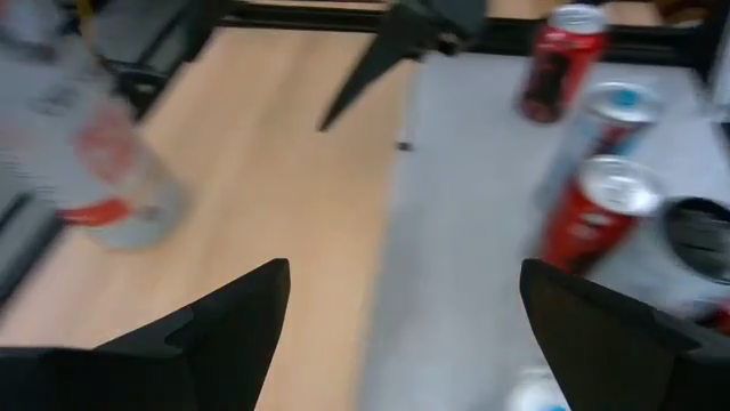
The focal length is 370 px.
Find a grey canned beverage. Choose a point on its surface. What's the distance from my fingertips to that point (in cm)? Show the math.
Where the fingertips would meet: pixel (402, 273), depth ~ 11.0 cm
Grey canned beverage: pixel (622, 107), depth ~ 29.2 cm
Forward = object depth - fingertip depth = 29.2 - 11.0 = 18.2 cm
Right of the fingertips ~ 19.3 cm
Down from the fingertips ~ -10.0 cm
Total distance = sqrt(forward**2 + right**2 + down**2) = sqrt(18.2**2 + 19.3**2 + (-10.0)**2) = 28.4 cm
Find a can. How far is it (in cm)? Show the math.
Location: (568, 47)
Opposite edges: (535, 45), (584, 75)
Size in pixels = sqrt((584 - 535)**2 + (75 - 45)**2) = 57 px
Real size ~ 6.2 cm
Depth = focal length * real size / size in pixels = 370 * 6.2 / 57 = 40.2 cm
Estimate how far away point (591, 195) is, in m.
0.257
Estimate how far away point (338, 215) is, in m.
0.225
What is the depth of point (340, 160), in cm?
25.0
